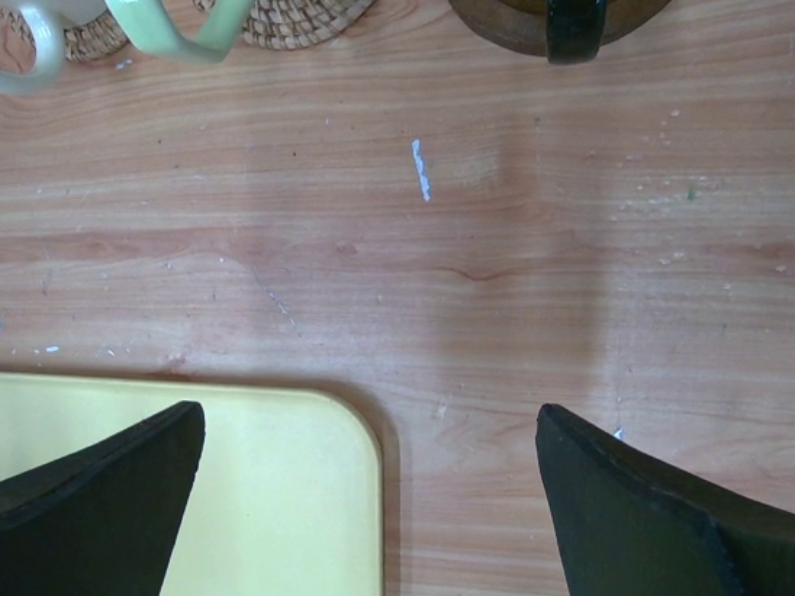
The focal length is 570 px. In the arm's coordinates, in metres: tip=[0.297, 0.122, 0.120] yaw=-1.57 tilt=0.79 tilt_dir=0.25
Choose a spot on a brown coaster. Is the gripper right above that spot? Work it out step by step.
Brown coaster: at (282, 25)
Going straight down, the gripper lands at: (435, 363)
Offset right in the picture ≈ -0.066 m
Offset up in the picture ≈ 0.146 m
Picture right, in the arm's axes = (cos(yaw), sin(yaw)) = (cos(-1.57), sin(-1.57)) = (0.001, -1.000)
Picture up, in the arm's axes = (-sin(yaw), cos(yaw)) = (1.000, 0.001)
Move = offset right · picture right + offset up · picture up = -0.066 · (0.001, -1.000) + 0.146 · (1.000, 0.001) = (0.146, 0.066) m
Target = tip + move = (0.297, 0.122) + (0.146, 0.066) = (0.443, 0.188) m
Distance to move = √(0.146² + 0.066²) = 0.160 m
Lined up (within 0.02 m)? 0.160 ≥ 0.02, so no
